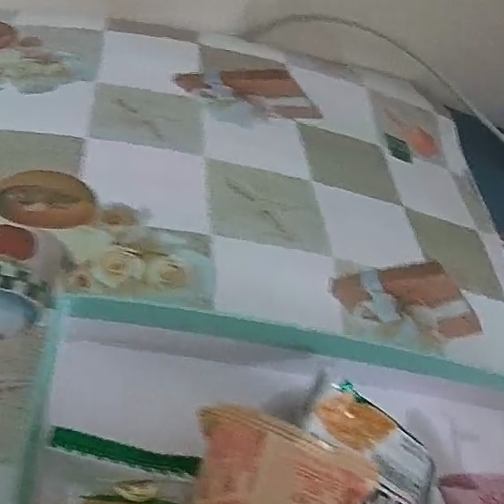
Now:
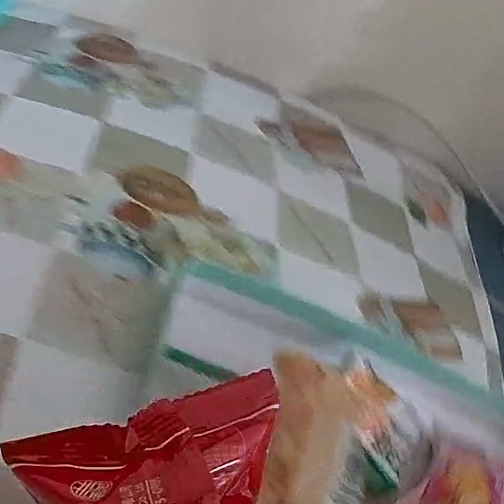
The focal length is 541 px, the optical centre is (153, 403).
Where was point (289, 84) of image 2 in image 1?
[213, 23]
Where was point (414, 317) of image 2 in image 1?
[411, 287]
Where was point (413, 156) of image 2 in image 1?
[382, 78]
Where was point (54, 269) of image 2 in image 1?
out of view
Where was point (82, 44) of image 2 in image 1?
out of view
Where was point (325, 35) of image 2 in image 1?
out of view
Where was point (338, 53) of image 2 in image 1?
out of view
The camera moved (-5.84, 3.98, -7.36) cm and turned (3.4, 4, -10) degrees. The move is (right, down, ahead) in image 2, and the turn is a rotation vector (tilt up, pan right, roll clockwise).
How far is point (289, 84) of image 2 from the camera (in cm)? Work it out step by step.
In image 1: (213, 23)
Lens distortion: too large to triangulate
Estimated depth ~ 43.9 cm
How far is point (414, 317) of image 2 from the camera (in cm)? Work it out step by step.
In image 1: (411, 287)
Lens distortion: too large to triangulate
Estimated depth ~ 36.0 cm
